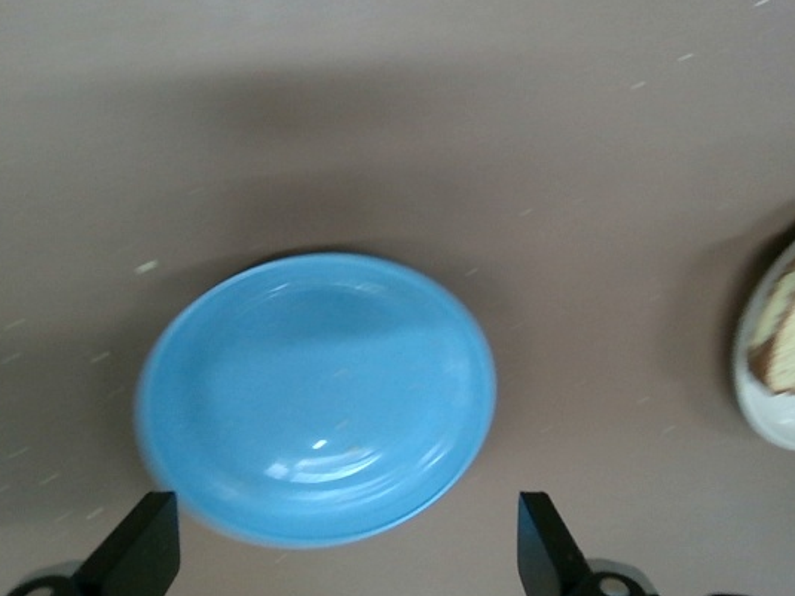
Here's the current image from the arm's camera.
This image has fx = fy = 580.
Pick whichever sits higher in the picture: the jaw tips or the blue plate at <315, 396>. the blue plate at <315, 396>
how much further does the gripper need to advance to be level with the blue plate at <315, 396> 0.183 meters
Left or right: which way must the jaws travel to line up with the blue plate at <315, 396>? left
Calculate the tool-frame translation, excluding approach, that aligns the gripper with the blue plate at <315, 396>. 0.033 meters left, then 0.021 meters down
